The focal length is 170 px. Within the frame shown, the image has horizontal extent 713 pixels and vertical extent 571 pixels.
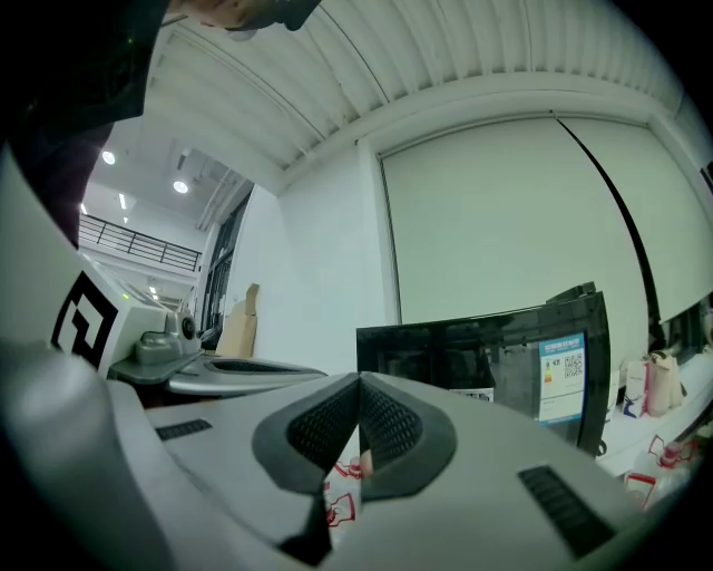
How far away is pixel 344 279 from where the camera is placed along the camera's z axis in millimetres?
1019

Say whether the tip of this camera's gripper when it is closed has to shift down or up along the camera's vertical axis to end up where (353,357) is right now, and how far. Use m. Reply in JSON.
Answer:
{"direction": "down", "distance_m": 0.338}

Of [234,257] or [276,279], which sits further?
[234,257]

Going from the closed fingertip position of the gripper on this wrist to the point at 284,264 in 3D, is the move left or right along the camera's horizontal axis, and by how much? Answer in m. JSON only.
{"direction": "left", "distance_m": 0.653}

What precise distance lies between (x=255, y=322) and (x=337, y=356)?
3.268 feet

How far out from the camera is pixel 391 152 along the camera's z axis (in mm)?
1304

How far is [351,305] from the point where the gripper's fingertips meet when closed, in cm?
85.0

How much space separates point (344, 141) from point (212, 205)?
18.569 feet

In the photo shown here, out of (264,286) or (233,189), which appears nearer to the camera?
(264,286)

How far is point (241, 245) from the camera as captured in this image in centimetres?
212.2

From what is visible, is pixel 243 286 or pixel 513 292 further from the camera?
pixel 243 286

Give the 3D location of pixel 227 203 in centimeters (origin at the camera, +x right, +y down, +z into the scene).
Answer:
(-402.6, -249.1, 403.5)

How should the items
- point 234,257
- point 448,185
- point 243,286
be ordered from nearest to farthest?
point 448,185 → point 243,286 → point 234,257

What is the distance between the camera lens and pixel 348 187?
1229 millimetres

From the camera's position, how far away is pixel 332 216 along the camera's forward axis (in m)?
1.22

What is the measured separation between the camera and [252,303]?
1476 mm

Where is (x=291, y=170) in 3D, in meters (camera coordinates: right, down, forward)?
(-0.807, -1.353, 1.664)

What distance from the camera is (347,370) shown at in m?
0.87

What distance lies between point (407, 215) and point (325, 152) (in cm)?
115.2

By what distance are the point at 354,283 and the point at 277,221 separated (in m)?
1.31

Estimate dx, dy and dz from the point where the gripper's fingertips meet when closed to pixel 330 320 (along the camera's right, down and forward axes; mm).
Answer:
(-175, 162, 894)

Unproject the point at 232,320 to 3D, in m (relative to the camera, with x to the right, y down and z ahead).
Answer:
(-1.405, 0.388, 1.566)

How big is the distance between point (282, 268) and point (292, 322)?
52.0 cm

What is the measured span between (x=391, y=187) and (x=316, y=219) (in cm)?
66.0

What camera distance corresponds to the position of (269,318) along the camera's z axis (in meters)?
1.33

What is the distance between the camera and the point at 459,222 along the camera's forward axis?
0.92 m

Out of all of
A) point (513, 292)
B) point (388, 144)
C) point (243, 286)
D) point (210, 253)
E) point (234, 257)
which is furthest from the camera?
point (210, 253)
